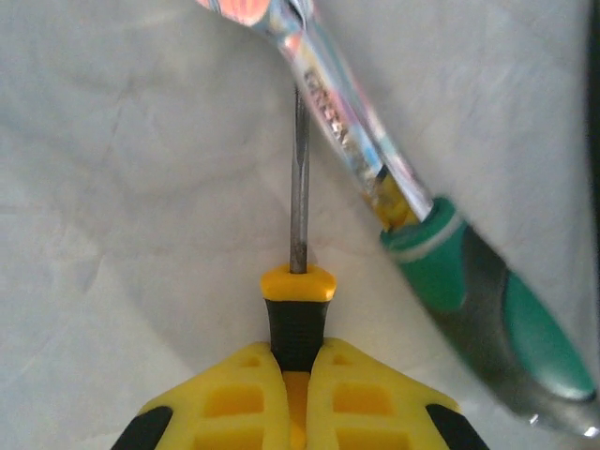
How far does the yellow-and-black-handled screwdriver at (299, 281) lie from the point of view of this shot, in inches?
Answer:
Maybe 3.2 inches.
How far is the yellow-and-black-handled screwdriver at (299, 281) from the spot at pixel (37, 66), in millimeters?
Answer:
Best guess: 78 millimeters.
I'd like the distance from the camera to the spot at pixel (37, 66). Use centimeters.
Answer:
8.4 centimeters, roughly.
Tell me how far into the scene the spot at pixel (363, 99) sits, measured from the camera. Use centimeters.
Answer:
The spot at pixel (363, 99) sits about 7.7 centimeters away.
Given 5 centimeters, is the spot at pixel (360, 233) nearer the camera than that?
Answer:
No.
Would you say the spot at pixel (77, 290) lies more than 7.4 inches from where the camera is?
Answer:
No.
